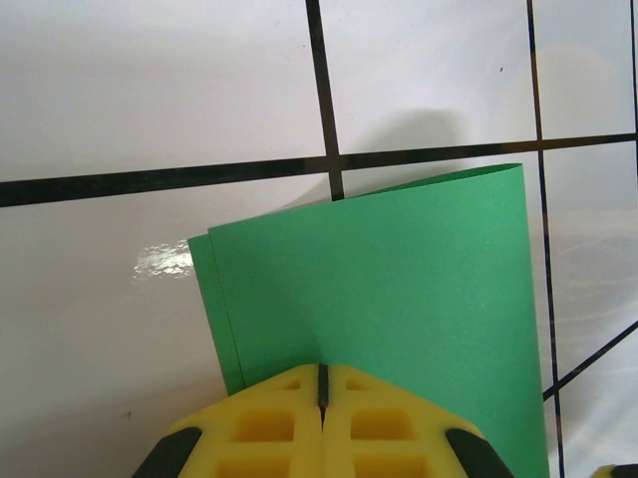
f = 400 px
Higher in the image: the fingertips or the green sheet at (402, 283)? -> the green sheet at (402, 283)
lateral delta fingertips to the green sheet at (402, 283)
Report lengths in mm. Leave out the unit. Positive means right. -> +21
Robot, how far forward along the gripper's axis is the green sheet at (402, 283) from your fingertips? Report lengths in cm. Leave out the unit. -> 2.2
